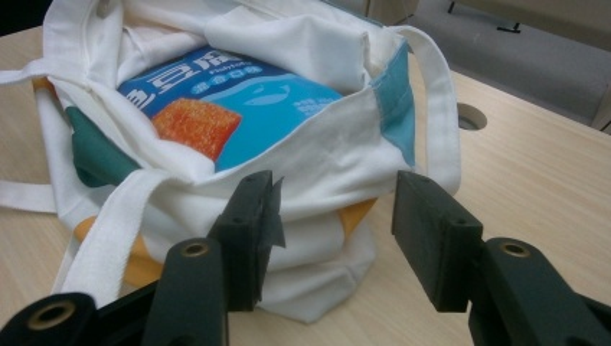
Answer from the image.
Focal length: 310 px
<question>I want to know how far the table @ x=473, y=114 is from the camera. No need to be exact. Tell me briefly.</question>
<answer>Looks like 15 inches.</answer>
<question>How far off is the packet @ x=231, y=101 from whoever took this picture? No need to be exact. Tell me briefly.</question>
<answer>8 inches from the camera.</answer>
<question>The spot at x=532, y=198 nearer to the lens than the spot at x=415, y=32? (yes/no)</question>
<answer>no</answer>
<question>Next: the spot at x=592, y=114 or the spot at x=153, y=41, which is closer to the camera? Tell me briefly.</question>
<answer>It looks like the spot at x=153, y=41 is nearer.</answer>
